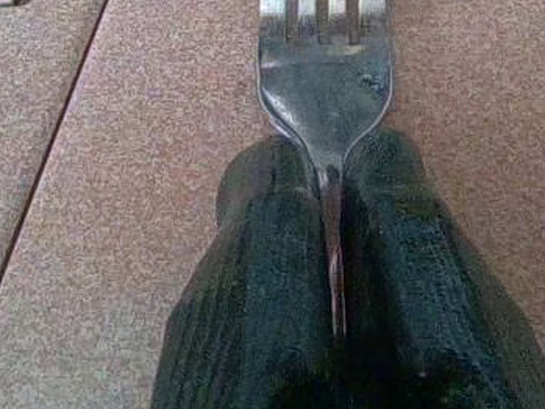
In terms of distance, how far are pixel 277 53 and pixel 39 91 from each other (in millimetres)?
44

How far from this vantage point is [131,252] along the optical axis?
10.3 centimetres

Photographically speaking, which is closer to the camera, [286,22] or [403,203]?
[403,203]

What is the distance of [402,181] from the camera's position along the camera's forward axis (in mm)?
92

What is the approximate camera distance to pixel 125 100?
0.363 ft

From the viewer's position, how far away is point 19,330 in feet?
0.327

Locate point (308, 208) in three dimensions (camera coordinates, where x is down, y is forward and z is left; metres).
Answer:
(0.000, 0.085, -0.005)

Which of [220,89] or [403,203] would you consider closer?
[403,203]

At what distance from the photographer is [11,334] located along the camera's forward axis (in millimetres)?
99

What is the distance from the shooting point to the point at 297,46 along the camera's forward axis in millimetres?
114

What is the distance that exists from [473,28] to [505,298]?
0.064 m

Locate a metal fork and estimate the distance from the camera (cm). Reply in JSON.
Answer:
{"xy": [328, 81], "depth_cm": 11.2}

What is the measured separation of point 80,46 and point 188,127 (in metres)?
0.028

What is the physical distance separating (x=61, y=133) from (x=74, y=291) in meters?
0.028

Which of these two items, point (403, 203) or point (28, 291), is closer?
point (403, 203)

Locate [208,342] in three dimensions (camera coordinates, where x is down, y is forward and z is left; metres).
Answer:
(0.013, 0.063, 0.006)

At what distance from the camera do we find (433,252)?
2.70 inches

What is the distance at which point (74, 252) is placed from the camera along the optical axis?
4.06 inches
